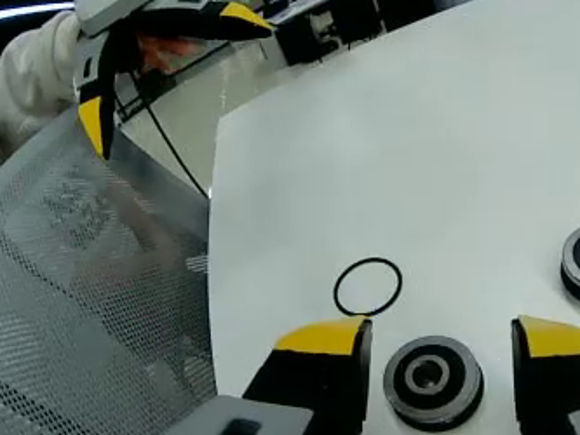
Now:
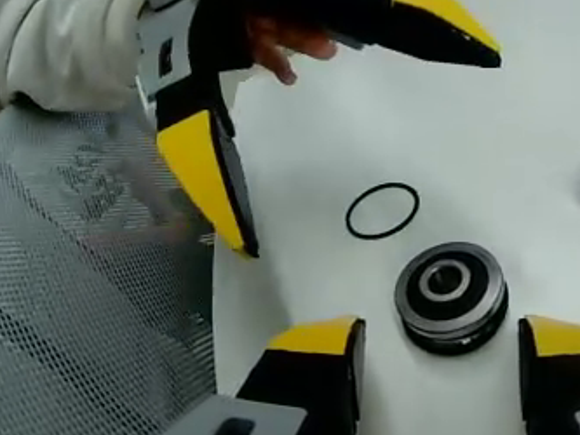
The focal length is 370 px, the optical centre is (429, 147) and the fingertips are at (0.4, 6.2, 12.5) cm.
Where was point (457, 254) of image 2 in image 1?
[437, 349]
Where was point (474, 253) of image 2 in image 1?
[452, 347]
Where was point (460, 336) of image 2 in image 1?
[443, 419]
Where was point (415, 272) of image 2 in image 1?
[401, 363]
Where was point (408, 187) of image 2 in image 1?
[391, 263]
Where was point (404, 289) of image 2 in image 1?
[392, 378]
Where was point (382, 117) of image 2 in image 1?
[362, 178]
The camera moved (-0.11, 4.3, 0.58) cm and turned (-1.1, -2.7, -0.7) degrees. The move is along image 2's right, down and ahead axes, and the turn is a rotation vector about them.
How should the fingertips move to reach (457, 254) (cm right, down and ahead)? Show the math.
Match in image 1: (437, 349)
Lens distortion: too large to triangulate
Depth ≈ 13.7 cm
Right of the camera ≈ 1.1 cm
Down from the camera ≈ 4.1 cm
From the fingertips = (right, down, depth) - fingertips = (1.1, 4.1, 13.7) - (0.4, 6.2, 12.5) = (0.7, -2.1, 1.2) cm
Between the fingers? no
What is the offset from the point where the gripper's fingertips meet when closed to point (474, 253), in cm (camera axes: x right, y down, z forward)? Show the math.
Match in image 1: (452, 347)
Lens distortion: too large to triangulate
Depth ≈ 13.5 cm
Right of the camera = (x - centre x) × depth / focal length = (474 - 429) × 13.5 / 370 = 1.6 cm
Down from the camera = (y - centre y) × depth / focal length = (253 - 147) × 13.5 / 370 = 3.9 cm
From the fingertips = (right, down, depth) - fingertips = (1.6, 3.9, 13.5) - (0.4, 6.2, 12.5) = (1.2, -2.3, 1.0) cm
Between the fingers? no
